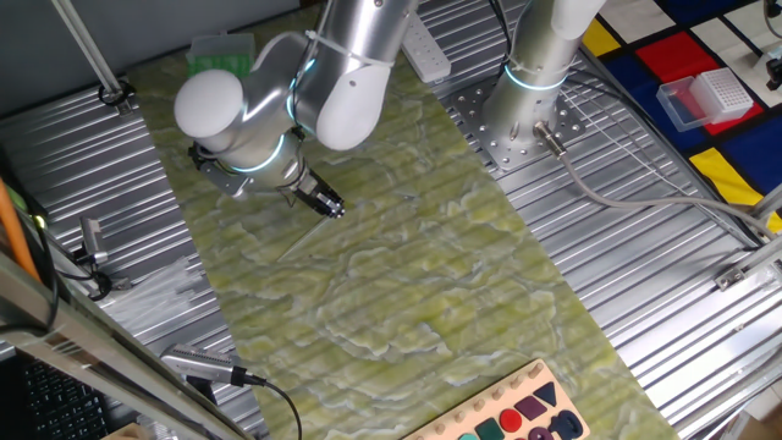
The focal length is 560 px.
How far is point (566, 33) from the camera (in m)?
0.95
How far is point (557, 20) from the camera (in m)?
0.92
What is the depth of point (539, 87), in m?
1.07
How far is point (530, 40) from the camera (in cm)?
99.3
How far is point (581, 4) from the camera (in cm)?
89.0
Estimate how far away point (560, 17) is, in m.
0.91
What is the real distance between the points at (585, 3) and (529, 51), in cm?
13.8
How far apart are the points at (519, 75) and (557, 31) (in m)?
0.13
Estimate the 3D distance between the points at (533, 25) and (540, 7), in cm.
4.1
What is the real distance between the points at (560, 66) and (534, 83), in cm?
5.6
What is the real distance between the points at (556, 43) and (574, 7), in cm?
8.8
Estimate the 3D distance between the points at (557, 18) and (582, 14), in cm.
4.0
